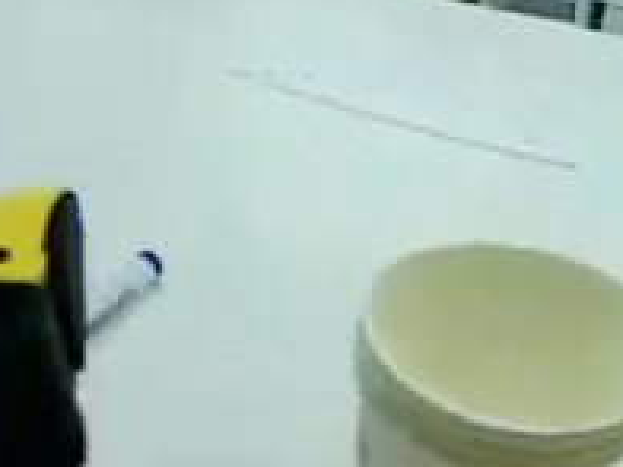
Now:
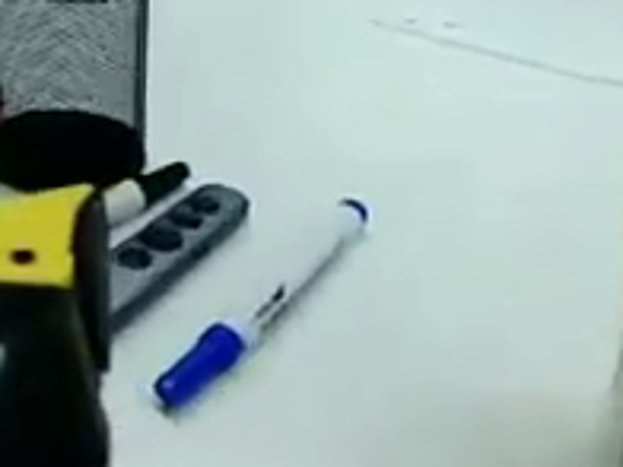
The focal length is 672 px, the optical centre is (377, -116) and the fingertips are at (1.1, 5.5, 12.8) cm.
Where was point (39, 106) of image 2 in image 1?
out of view
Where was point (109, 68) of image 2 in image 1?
out of view
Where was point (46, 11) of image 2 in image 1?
out of view
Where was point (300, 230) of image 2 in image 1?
[105, 277]
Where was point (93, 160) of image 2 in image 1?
out of view
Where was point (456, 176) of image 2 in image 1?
[274, 232]
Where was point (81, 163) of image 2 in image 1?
out of view
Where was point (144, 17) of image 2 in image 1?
out of view
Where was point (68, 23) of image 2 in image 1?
out of view
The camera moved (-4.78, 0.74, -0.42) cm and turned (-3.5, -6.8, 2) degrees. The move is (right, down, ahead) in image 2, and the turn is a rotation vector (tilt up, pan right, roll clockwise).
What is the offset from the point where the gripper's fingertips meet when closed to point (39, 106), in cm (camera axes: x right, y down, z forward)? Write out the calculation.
In image 1: out of view, so can't triangulate
Depth ~ 23.5 cm
Right of the camera ~ -13.6 cm
Down from the camera ~ 8.9 cm
From the fingertips = (right, down, depth) - fingertips = (-13.6, 8.9, 23.5) - (1.1, 5.5, 12.8) = (-14.7, 3.4, 10.7) cm
Between the fingers? no
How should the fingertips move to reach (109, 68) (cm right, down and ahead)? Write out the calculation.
In image 1: out of view, so can't triangulate
Depth ~ 25.0 cm
Right of the camera ~ -10.9 cm
Down from the camera ~ 7.5 cm
From the fingertips = (right, down, depth) - fingertips = (-10.9, 7.5, 25.0) - (1.1, 5.5, 12.8) = (-12.0, 2.0, 12.2) cm
Between the fingers? no
